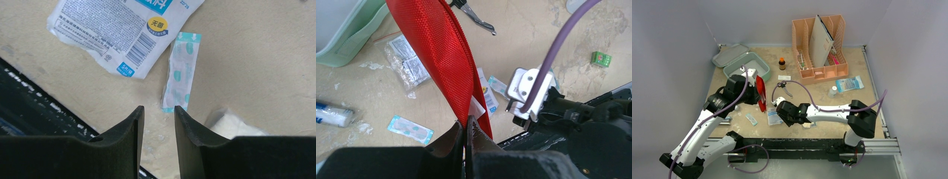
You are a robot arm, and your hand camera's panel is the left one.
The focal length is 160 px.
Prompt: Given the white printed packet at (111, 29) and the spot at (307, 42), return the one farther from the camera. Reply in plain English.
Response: The spot at (307, 42) is more distant.

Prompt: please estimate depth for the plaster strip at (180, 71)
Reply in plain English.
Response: Around 16.9 centimeters.

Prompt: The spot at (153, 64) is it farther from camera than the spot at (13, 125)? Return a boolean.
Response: False

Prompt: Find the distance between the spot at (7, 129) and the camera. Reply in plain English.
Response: 19.3 centimeters from the camera.

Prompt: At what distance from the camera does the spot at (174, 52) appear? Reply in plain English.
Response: I'd estimate 16.0 centimeters.

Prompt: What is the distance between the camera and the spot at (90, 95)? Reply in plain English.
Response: Roughly 18.4 centimeters.

